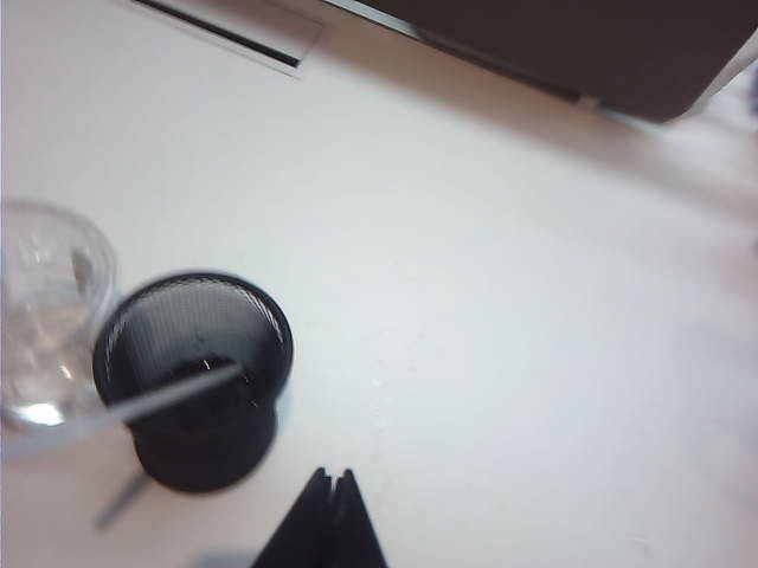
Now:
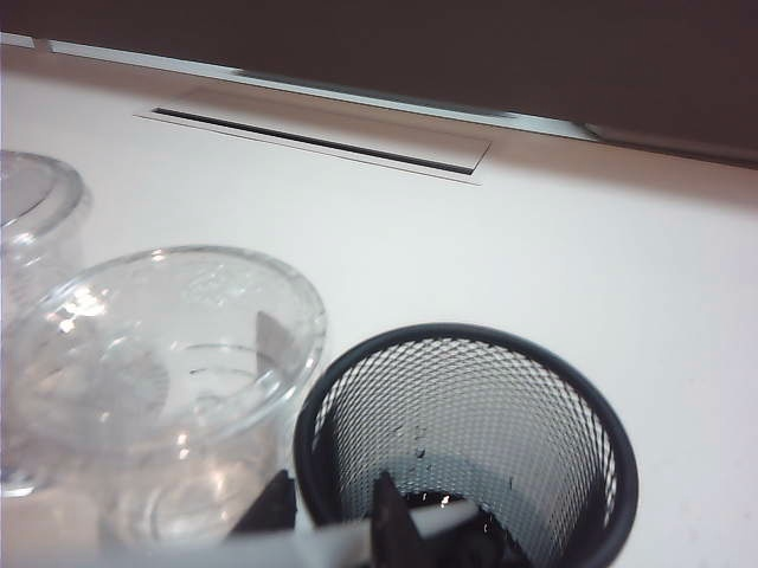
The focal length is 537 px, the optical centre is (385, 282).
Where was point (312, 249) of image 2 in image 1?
[134, 142]
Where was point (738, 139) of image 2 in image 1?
[528, 61]
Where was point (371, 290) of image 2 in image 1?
[186, 190]
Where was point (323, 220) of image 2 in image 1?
[148, 109]
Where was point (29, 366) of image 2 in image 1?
out of view
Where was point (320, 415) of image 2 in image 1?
[108, 337]
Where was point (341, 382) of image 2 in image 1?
[125, 314]
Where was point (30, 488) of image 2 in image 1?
out of view
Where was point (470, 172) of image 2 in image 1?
[297, 64]
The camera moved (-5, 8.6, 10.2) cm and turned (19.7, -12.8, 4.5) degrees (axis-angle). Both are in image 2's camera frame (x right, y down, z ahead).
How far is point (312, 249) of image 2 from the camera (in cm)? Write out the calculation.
In image 1: (134, 142)
Lens distortion: small
Corrected for the turn = (134, 142) rotated by (-19.7, 12.8, -4.5) degrees = (271, 347)
Disparity in y = 347 - 249 = 98 px
Pixels from centre = 347 - 282 = 65 px
Depth = (focal length · move down - pixels from centre · move ahead) / disparity = (537 · 8.6 - 65 · 10.2) / 98 = (4618.2 - 663) / 98 = 3955.2 / 98 = 40.4 cm
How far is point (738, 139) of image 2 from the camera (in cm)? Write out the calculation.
In image 1: (528, 61)
Lens distortion: small
Corrected for the turn = (528, 61) rotated by (-19.7, 12.8, -4.5) degrees = (638, 233)
Disparity in x = 638 - 738 = -100 px
Pixels from centre = 638 - 385 = 253 px
Depth = (focal length · move right - pixels from centre · move ahead) / disparity = (537 · (-5) - 253 · 10.2) / (-100) = (-2685 - 2580.6) / (-100) = -5265.6 / (-100) = 52.7 cm
